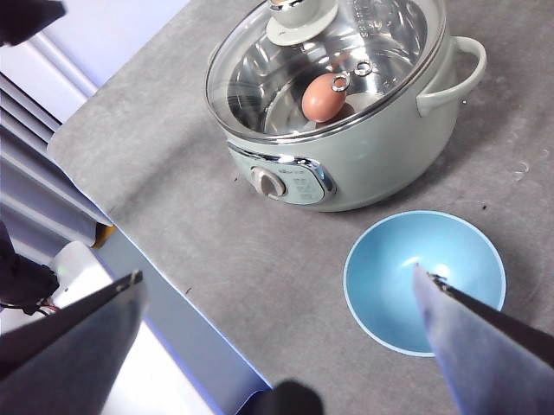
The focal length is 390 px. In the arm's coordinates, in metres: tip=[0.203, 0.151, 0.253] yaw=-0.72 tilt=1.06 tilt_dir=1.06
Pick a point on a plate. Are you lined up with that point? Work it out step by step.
Plate: pixel (381, 285)
Where the gripper would land if lowered straight down: (382, 411)
Offset right in the picture ~ 0.016 m
Offset up in the picture ~ 0.097 m
Picture right, in the arm's axes = (cos(yaw), sin(yaw)) = (cos(-0.72), sin(-0.72)) = (0.752, -0.659)
Picture up, in the arm's axes = (-sin(yaw), cos(yaw)) = (0.659, 0.752)
Move = offset right * picture right + offset up * picture up = 0.016 * (0.752, -0.659) + 0.097 * (0.659, 0.752) = (0.076, 0.062) m
Target = tip + move = (0.203, 0.151) + (0.076, 0.062) = (0.279, 0.213) m
Distance to move = sqrt(0.076**2 + 0.062**2) = 0.098 m
Lined up (within 0.02 m)? 0.098 >= 0.02, so no
